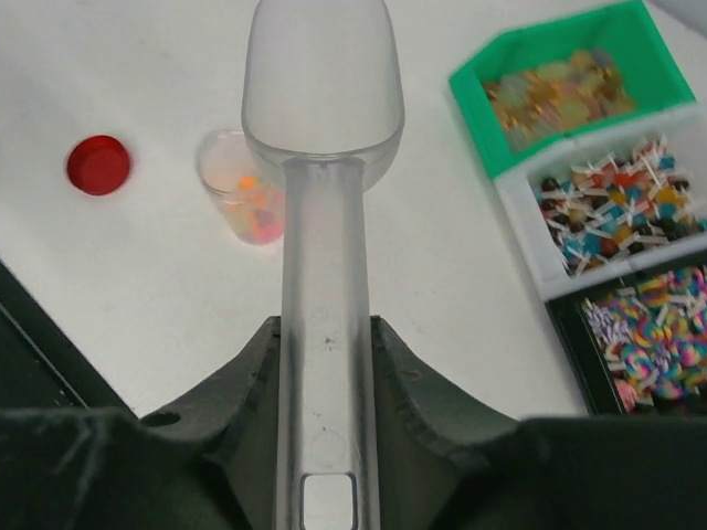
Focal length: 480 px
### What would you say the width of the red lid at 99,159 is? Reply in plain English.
The red lid at 99,159 measures 6.3 centimetres across.

